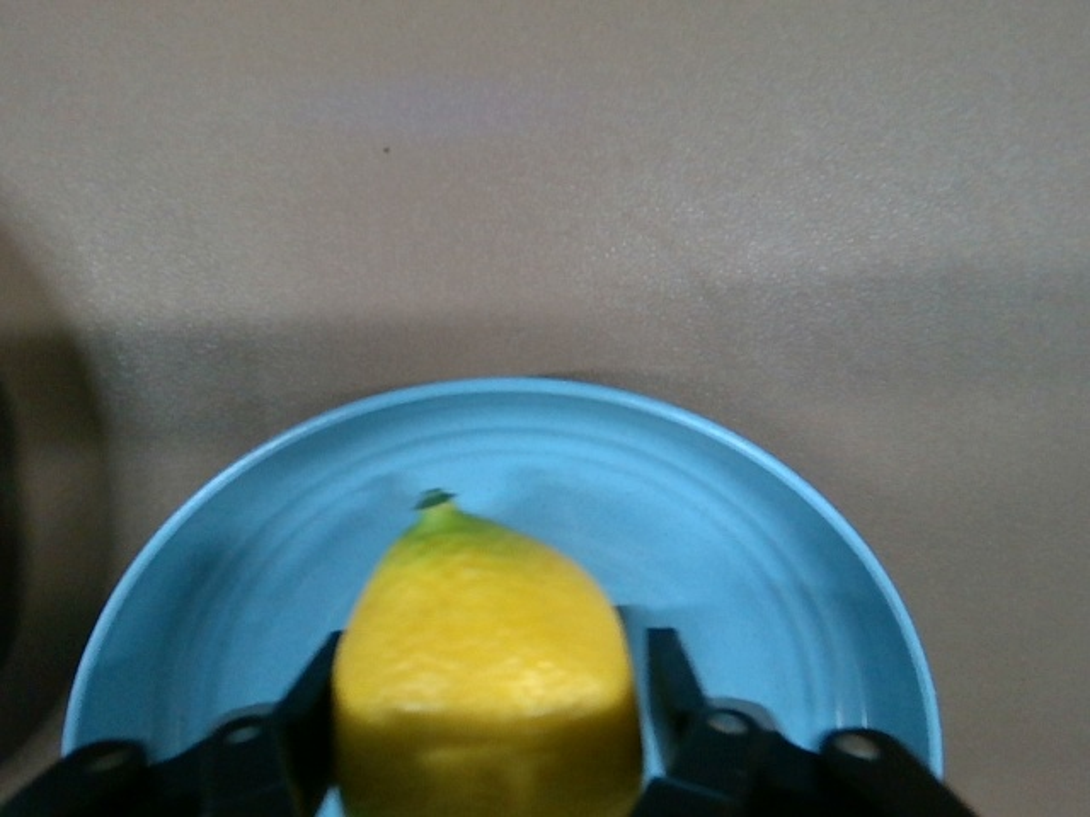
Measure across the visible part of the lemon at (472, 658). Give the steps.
Physical size ≈ 5.5 cm
Endpoints: (336, 658), (629, 658)
Size in the image = 629 − 336 = 293 px
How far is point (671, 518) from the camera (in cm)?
15.6
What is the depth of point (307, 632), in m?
0.159
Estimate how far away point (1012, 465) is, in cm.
16.9
